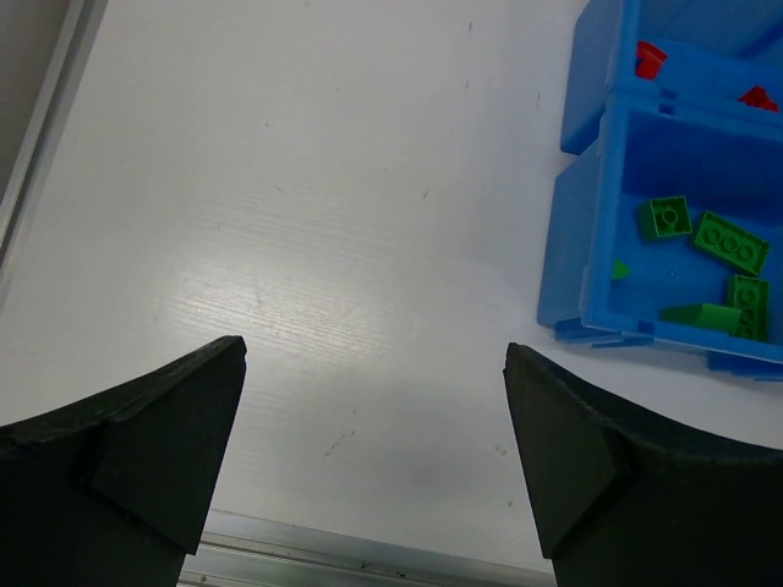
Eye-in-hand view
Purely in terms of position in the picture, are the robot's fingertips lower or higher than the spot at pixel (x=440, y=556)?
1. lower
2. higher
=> 2. higher
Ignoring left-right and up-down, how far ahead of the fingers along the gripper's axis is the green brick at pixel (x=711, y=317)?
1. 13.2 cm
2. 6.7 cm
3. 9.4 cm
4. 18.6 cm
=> 1. 13.2 cm
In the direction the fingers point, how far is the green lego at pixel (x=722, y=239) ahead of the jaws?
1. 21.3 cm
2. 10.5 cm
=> 1. 21.3 cm
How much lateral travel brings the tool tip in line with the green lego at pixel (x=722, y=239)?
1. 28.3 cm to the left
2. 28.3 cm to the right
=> 2. 28.3 cm to the right
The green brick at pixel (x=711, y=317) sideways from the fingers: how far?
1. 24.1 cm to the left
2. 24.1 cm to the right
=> 2. 24.1 cm to the right
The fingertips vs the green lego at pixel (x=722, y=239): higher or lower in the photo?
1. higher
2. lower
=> 2. lower
